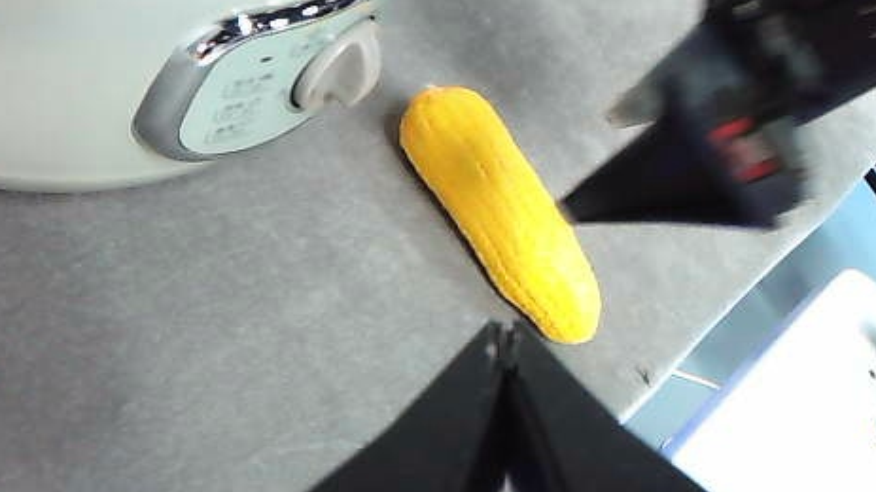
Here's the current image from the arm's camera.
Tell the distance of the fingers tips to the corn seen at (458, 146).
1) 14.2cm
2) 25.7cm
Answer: 2
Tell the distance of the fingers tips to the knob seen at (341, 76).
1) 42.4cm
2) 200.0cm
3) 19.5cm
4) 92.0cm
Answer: 3
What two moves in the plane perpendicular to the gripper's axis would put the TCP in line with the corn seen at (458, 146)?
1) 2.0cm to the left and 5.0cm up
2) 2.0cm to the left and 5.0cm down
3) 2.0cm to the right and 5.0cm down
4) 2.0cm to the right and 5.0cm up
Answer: 2
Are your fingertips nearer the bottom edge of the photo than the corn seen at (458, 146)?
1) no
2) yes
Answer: 2
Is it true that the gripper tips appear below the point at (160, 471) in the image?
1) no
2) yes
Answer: 1
